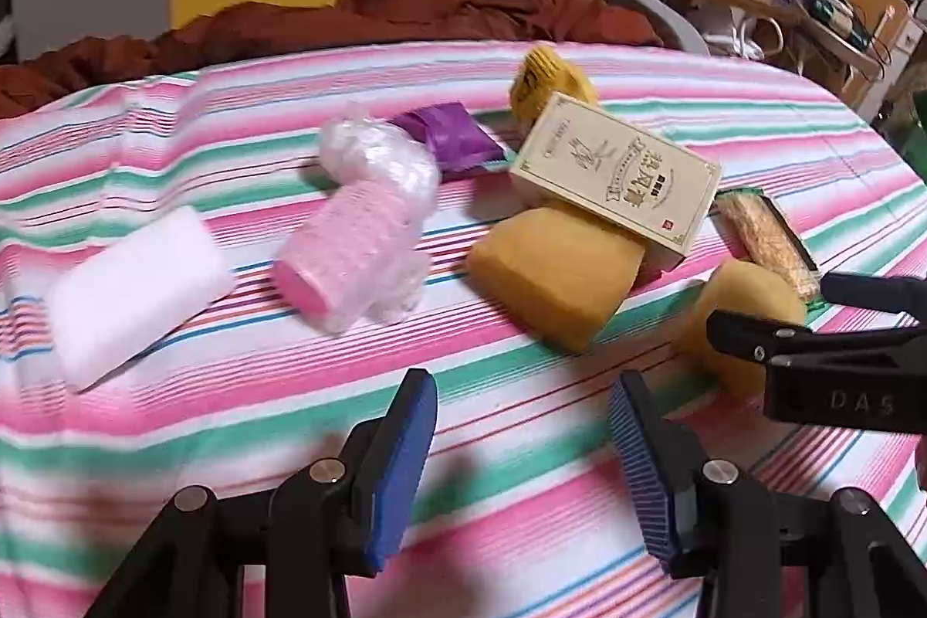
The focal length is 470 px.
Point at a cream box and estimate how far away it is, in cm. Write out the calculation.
Pixel: (614, 181)
Opposite edges: (526, 139), (699, 224)
Span in pixels = sqrt((699 - 526)^2 + (224 - 139)^2) = 193 px
Real span: about 9.3 cm
Distance = focal length * real span / span in pixels = 470 * 9.3 / 193 = 22.6 cm
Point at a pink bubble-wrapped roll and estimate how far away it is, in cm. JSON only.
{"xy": [354, 246], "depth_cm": 18.5}
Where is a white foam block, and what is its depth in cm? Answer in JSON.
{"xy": [143, 285], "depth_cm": 15.4}
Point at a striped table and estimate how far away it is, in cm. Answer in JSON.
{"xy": [223, 409], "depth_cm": 15.1}
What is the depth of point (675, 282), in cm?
25.5
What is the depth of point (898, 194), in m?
0.444
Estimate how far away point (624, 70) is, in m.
0.428
